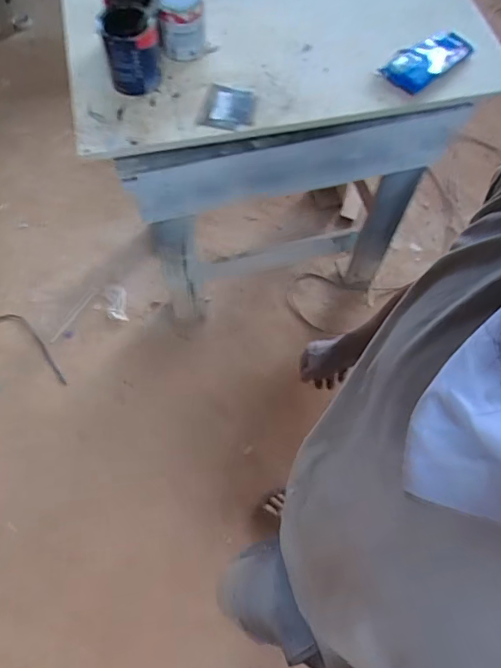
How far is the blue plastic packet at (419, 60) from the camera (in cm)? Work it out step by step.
Edge pixels: (391, 84), (461, 36)
True span ≈ 18.7 cm
Span in the image = √((461 − 391)² + (84 − 36)²) = 85 px
Focal length ≈ 490 px
Distance = focal length × true span / span in the image = 490 × 18.7 / 85 = 107.8 cm
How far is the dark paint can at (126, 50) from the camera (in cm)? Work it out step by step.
Edge pixels: (125, 7), (138, 96)
True span ≈ 18.0 cm
Span in the image = √((138 − 125)² + (96 − 7)²) = 90 px
Distance = focal length × true span / span in the image = 490 × 18.0 / 90 = 98.0 cm
